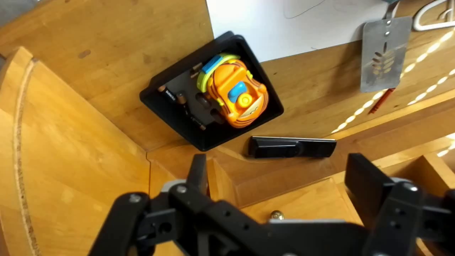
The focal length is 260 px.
Estimate the camera's range to the stapler near (281, 148). Give it in m. approx. 0.555 m
Estimate the camera's range to the black tray near (213, 136). Give it in m. approx. 0.484 m
Estimate the actual length of the stapler near (281, 148). Give it in m. approx. 0.195 m
Does the stapler near (281, 148) measure less than 0.06 m from side to side? Write 1 for yes and 0 for no. 1
What does the black tray near (213, 136) measure across (m)? approx. 0.171 m
